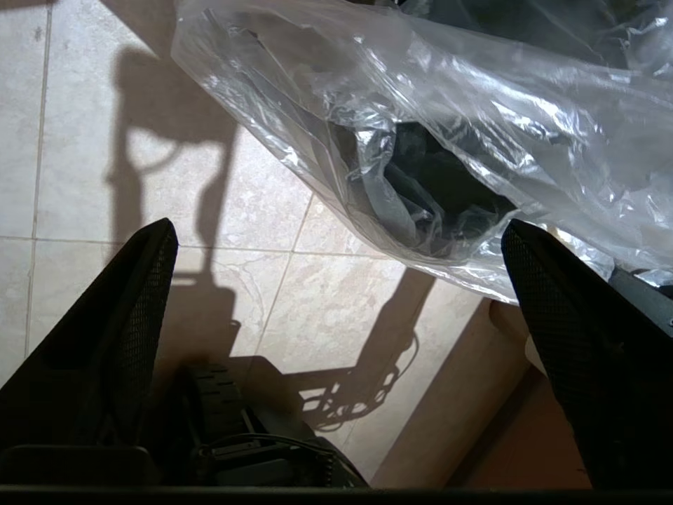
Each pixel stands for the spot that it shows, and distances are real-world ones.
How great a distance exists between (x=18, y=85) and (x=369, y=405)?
80.1cm

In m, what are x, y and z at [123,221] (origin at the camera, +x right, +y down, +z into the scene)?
(-0.234, -0.033, 0.481)

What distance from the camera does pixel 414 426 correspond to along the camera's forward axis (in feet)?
3.570

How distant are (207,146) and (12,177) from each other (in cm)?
18.9

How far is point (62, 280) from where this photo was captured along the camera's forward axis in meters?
0.481

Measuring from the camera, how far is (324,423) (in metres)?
0.894

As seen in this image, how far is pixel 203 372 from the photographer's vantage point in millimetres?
591

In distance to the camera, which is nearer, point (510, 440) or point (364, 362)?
point (364, 362)

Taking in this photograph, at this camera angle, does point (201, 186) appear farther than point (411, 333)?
No

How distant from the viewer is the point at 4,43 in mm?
354

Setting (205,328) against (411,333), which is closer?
(205,328)

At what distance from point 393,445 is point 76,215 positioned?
0.899 metres

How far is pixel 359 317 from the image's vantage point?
2.555ft

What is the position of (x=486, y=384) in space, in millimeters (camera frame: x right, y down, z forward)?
(366, 328, 1166)

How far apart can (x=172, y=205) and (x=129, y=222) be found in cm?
5.1

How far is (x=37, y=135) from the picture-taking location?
0.399 meters

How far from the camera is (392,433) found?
1054 millimetres

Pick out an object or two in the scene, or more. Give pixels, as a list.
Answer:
- bag [480,139]
